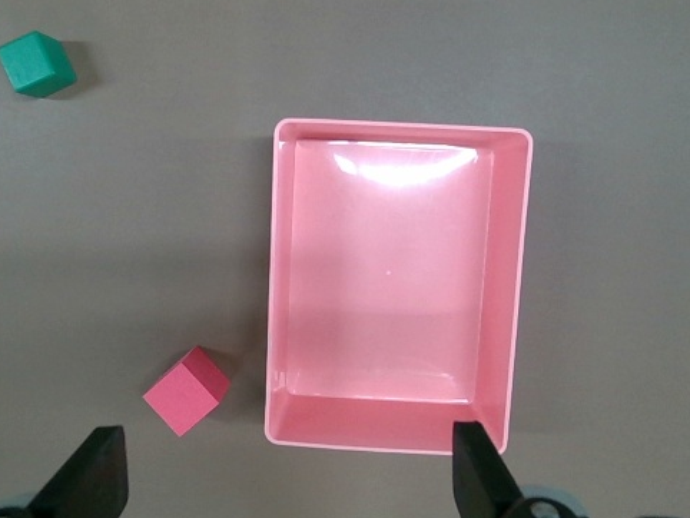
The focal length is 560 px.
* **point (619, 304) camera depth:** 63.5 cm
* **point (179, 211) depth value:** 62.4 cm
* **point (521, 367) depth value:** 64.9 cm
* **point (0, 89) camera depth:** 60.2 cm
* **depth to point (418, 259):** 62.7 cm
* **Euclidean distance point (63, 342) to point (521, 367):** 53.8 cm
